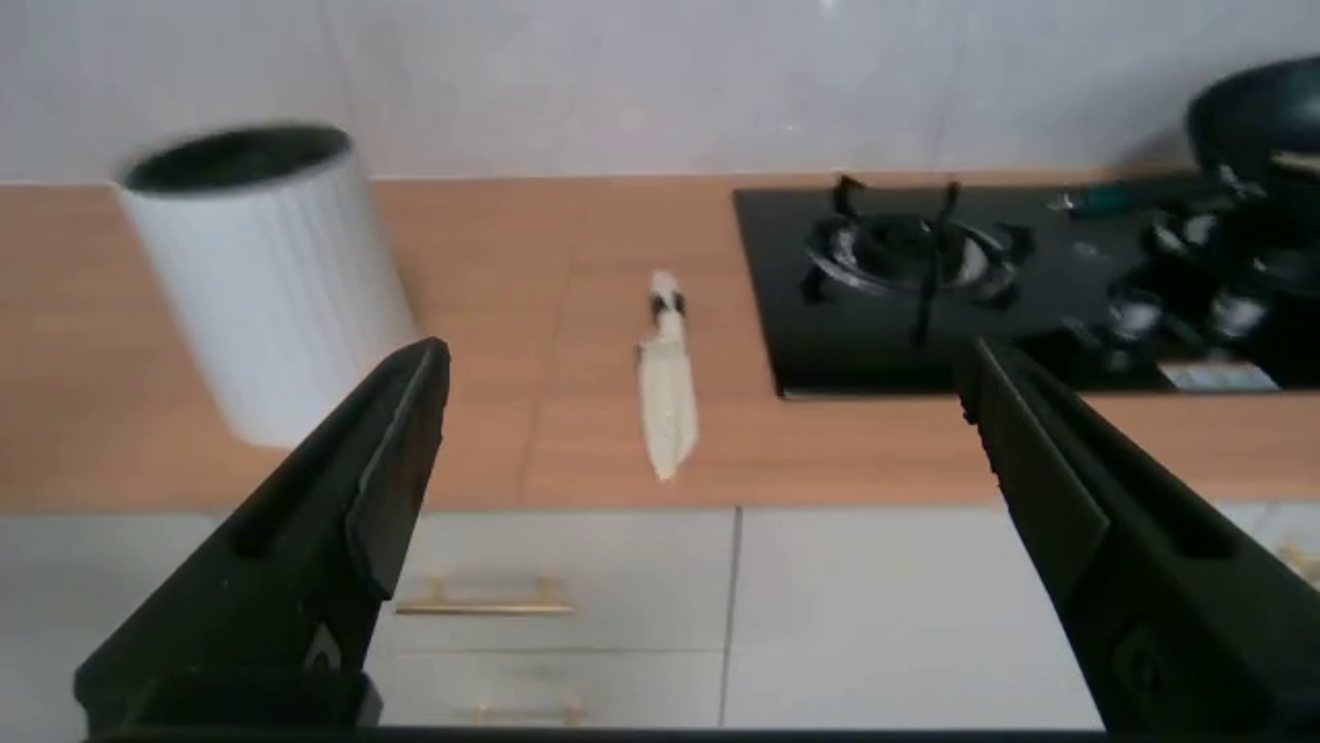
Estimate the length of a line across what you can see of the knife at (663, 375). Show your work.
Real size ≈ 4.1 cm
Endpoints: (639, 377), (690, 373)
Apparent size = √((690 − 639)² + (377 − 373)²) = 51 px
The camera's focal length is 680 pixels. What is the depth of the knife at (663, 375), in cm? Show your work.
Distance from the camera = focal length × real size / apparent size = 680 × 4.1 / 51 = 54.7 cm
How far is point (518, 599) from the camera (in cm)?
55.3
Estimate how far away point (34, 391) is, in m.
0.553
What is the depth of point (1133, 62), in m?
0.841
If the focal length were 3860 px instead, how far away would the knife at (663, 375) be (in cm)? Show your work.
Distance from the camera = focal length × real size / apparent size = 3860 × 4.1 / 51 = 310.3 cm
